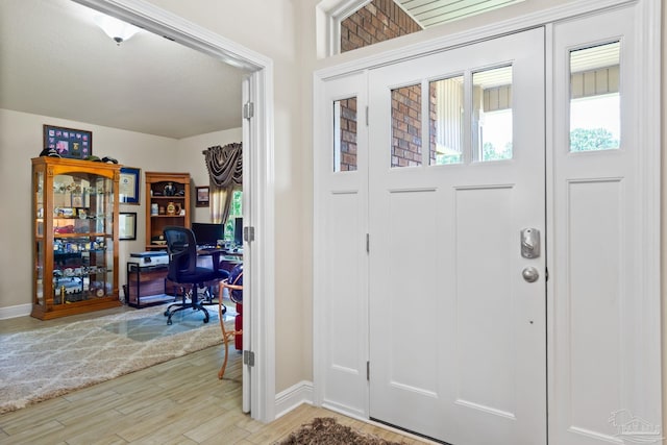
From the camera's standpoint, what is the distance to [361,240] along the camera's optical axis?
2201 mm

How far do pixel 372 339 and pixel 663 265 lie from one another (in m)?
1.37

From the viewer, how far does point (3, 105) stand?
4.41 metres

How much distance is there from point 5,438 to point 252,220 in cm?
183

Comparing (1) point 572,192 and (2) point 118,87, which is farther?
(2) point 118,87

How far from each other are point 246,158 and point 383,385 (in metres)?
1.53

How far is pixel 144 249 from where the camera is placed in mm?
5988

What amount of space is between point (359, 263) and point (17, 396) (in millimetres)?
2513

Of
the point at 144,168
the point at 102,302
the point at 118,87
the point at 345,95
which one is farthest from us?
the point at 144,168

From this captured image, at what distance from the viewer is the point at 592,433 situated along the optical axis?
5.21ft

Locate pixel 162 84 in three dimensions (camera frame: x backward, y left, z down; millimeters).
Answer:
(-3934, 1795, -1440)

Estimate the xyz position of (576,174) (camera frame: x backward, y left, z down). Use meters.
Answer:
(-1.61, -1.04, -0.20)

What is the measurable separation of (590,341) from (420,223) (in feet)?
2.94

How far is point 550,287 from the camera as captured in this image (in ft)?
5.47

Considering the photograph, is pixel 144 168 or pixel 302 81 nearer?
pixel 302 81

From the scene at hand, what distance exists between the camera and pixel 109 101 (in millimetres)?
4402

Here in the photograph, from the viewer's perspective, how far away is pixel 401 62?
6.71 ft

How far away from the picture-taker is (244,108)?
2248 mm

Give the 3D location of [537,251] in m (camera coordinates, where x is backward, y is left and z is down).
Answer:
(-1.69, -0.92, 0.13)

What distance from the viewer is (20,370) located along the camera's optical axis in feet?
9.81

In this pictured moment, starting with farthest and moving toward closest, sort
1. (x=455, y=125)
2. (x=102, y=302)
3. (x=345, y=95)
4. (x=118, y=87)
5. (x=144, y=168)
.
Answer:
(x=144, y=168)
(x=102, y=302)
(x=118, y=87)
(x=345, y=95)
(x=455, y=125)

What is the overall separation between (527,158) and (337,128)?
1.09 m

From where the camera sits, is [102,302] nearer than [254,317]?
No
